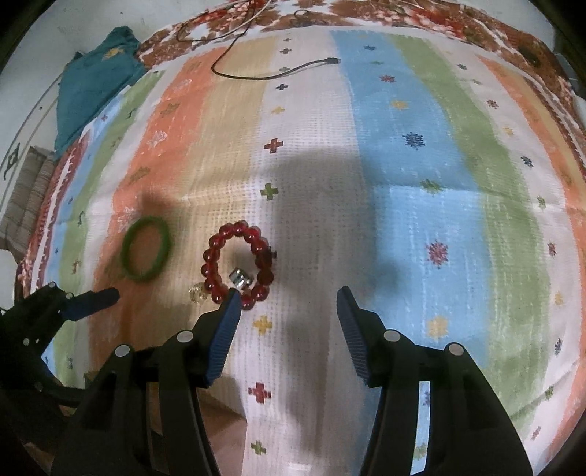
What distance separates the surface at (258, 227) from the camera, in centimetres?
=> ~18.9 cm
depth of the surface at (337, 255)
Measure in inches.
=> ~6.6 in
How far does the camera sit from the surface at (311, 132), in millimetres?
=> ~211 mm
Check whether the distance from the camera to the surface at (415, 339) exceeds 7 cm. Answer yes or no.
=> yes
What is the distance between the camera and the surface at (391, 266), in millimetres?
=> ~157 mm
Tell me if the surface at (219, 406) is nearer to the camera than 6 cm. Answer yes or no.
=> no
